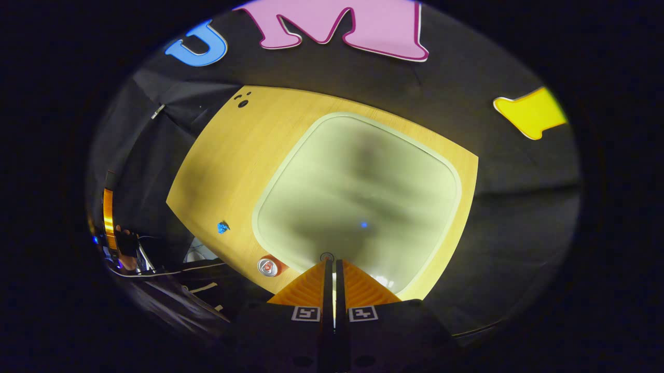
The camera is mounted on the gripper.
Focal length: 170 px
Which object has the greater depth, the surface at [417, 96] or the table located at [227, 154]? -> the table located at [227, 154]
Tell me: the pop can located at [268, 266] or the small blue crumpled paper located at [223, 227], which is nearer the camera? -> Looks like the pop can.
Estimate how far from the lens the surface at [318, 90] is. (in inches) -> Roughly 19.1 inches from the viewpoint.
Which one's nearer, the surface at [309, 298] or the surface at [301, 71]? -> The surface at [309, 298] is closest.
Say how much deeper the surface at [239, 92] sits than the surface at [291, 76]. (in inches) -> By about 7.6 inches.
